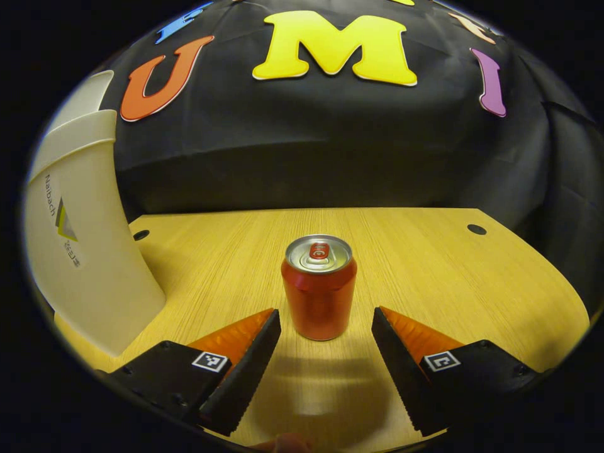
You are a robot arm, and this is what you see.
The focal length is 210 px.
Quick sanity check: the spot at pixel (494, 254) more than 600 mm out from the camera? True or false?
False

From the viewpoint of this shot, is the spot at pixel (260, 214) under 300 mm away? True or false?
False

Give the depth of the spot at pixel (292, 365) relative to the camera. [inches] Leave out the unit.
6

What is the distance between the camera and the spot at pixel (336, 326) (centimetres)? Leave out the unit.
17

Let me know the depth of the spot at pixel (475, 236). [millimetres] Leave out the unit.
316

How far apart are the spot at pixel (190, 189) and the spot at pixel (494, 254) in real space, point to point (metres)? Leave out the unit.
0.70

